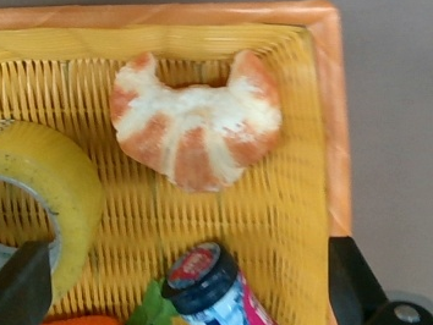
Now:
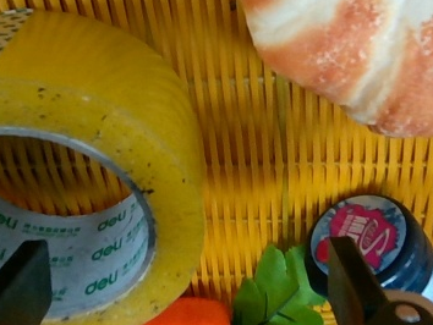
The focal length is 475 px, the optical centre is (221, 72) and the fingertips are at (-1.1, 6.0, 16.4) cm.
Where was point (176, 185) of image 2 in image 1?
[70, 210]
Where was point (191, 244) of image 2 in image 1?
[79, 249]
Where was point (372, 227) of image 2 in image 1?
[202, 259]
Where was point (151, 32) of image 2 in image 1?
[76, 134]
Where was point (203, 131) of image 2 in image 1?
[106, 194]
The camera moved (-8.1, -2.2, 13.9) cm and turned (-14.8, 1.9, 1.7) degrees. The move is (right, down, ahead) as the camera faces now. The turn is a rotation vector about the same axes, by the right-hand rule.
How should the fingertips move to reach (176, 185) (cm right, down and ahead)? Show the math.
Match in image 1: (70, 210)
Lens distortion: small
Without the rotation = (70, 210) rotated by (14.8, -1.9, -1.7) degrees = (61, 89)
Shift in x = 61 - 176 = -115 px
Pixels from centre = 61 - 221 = -160 px
Depth = (focal length × move right - pixels from centre × move ahead) / shift = (475 × (-8.1) - (-160) × 13.9) / (-115) = (-3847.5 - (-2224)) / (-115) = -1623.5 / (-115) = 14.1 cm
Right of the camera = (x - centre x) × depth / focal length = (176 - 221) × 14.1 / 475 = -1.3 cm
Down from the camera = (y - centre y) × depth / focal length = (185 - 72) × 14.1 / 475 = 3.4 cm
Offset = (right, down, depth) - fingertips = (-1.3, 3.4, 14.1) - (-1.1, 6.0, 16.4) = (-0.2, -2.6, -2.3) cm
Between the fingers? no
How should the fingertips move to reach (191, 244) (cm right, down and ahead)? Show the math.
Match in image 1: (79, 249)
Lens distortion: small
Without the rotation = (79, 249) rotated by (14.8, -1.9, -1.7) degrees = (74, 124)
Shift in y = 124 - 244 = -120 px
Pixels from centre = 124 - 72 = 52 px
Depth = (focal length × move down - pixels from centre × move ahead) / shift = (475 × (-2.2) - 52 × 13.9) / (-120) = (-1045 - 722.8) / (-120) = -1767.8 / (-120) = 14.7 cm
Right of the camera = (x - centre x) × depth / focal length = (191 - 221) × 14.7 / 475 = -0.9 cm
Down from the camera = (y - centre y) × depth / focal length = (244 - 72) × 14.7 / 475 = 5.3 cm
Offset = (right, down, depth) - fingertips = (-0.9, 5.3, 14.7) - (-1.1, 6.0, 16.4) = (0.2, -0.7, -1.7) cm
Between the fingers? yes
